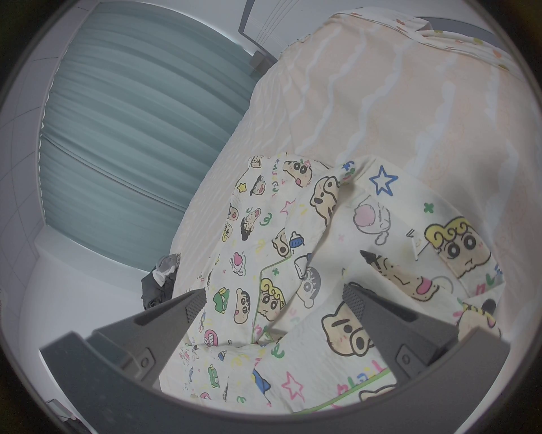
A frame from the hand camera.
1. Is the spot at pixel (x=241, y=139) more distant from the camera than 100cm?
no
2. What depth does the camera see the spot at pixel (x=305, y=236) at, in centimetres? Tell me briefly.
The distance from the camera to the spot at pixel (x=305, y=236) is 15.1cm.
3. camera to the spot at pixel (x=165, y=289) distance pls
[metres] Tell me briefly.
The spot at pixel (x=165, y=289) lies at roughly 0.644m from the camera.
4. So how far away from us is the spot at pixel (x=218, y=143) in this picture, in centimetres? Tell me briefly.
Measured from the camera, the spot at pixel (x=218, y=143) is 129.7cm away.
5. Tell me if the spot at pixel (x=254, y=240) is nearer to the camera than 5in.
no
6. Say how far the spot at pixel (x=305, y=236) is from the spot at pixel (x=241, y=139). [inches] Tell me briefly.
The Euclidean distance from the spot at pixel (x=305, y=236) to the spot at pixel (x=241, y=139) measures 25.7in.
